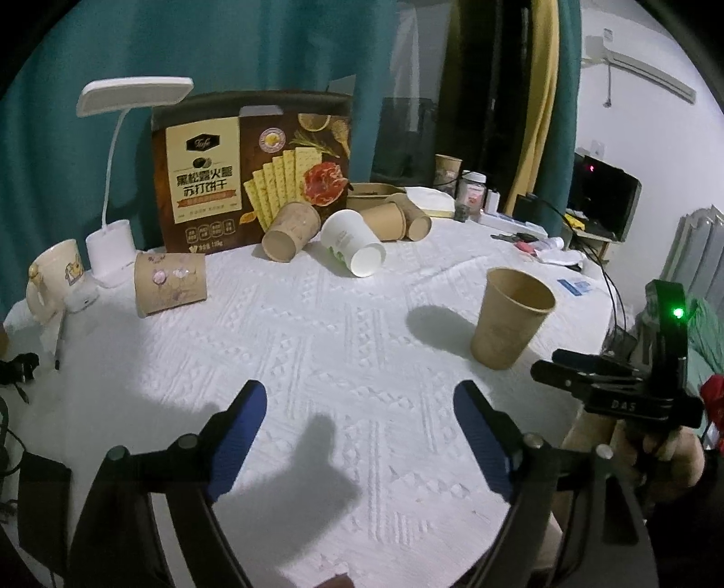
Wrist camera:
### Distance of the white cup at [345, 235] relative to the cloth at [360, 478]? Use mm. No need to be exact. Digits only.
286

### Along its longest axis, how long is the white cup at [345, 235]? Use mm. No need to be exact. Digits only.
101

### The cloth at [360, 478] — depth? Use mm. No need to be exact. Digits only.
162

